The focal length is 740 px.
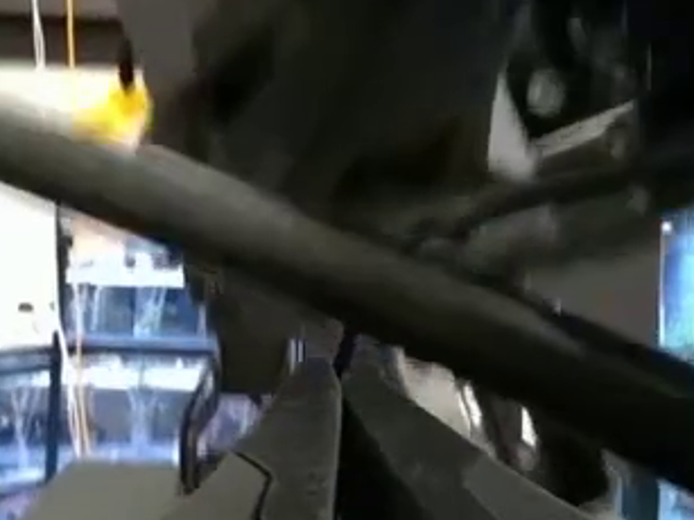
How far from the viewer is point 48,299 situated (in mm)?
2894

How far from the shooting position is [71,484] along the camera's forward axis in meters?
1.115

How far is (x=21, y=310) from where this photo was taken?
2.796m

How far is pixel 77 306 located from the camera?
3044 mm

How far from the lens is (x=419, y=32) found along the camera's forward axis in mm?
115

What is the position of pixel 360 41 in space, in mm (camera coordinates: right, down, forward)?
(2, -34, 116)

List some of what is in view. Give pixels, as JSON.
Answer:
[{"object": "cord", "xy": [204, 437]}]

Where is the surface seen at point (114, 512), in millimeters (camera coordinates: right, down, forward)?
(-336, 363, 1016)

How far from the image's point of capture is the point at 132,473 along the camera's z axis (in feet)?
3.934

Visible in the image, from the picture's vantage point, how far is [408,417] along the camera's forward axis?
8.4 centimetres

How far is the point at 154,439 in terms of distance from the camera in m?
3.110
